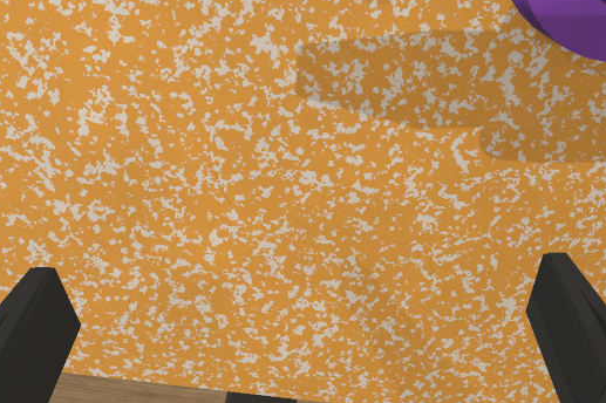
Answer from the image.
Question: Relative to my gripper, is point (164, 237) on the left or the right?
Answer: Left

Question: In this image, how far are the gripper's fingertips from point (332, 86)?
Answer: About 8.8 centimeters

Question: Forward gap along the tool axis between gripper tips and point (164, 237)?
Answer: About 7.8 centimeters

